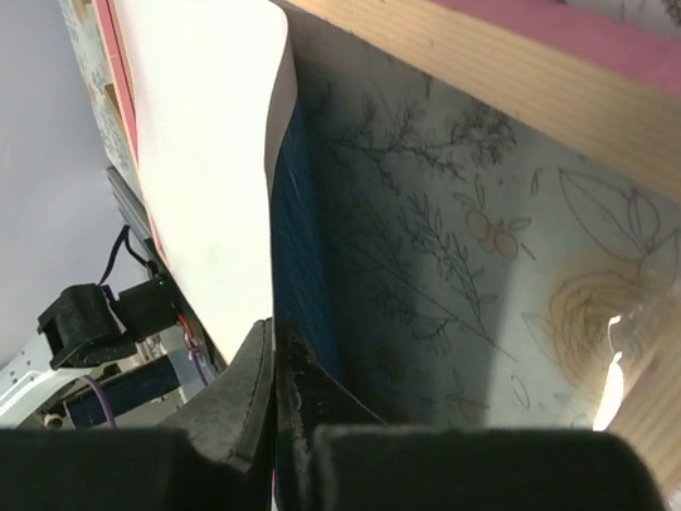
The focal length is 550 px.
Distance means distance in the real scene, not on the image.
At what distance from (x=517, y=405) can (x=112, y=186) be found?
79.3 centimetres

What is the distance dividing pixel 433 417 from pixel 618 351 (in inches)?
4.09

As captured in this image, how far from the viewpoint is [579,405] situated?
155mm

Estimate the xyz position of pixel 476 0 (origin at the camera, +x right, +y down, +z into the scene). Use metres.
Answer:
(0.028, -0.053, 0.117)

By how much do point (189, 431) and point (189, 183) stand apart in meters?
0.344

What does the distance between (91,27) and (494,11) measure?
1.738ft

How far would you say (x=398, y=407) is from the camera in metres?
0.250

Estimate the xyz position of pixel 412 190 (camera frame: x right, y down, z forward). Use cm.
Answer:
(2.3, -2.1, 18.2)

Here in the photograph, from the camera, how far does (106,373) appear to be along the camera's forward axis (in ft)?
2.654

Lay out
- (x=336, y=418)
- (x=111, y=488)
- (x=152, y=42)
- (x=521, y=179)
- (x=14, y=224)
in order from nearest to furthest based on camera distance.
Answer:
1. (x=111, y=488)
2. (x=336, y=418)
3. (x=521, y=179)
4. (x=152, y=42)
5. (x=14, y=224)

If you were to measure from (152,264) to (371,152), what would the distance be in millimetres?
529

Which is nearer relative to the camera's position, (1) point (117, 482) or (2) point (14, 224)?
(1) point (117, 482)

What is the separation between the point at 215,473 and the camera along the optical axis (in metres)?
0.043

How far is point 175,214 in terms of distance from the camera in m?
0.462

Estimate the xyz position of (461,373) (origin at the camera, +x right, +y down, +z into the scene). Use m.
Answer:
(0.042, 0.042, 0.198)

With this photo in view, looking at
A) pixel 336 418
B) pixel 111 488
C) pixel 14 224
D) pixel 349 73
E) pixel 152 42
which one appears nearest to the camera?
pixel 111 488

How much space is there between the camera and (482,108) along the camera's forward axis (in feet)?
0.472

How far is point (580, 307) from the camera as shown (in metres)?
0.142

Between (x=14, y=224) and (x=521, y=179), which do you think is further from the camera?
(x=14, y=224)

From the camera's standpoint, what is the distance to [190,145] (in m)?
0.359

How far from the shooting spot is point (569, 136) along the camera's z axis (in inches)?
4.05

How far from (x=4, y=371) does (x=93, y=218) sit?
0.328 m

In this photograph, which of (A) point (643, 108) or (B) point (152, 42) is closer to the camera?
(A) point (643, 108)
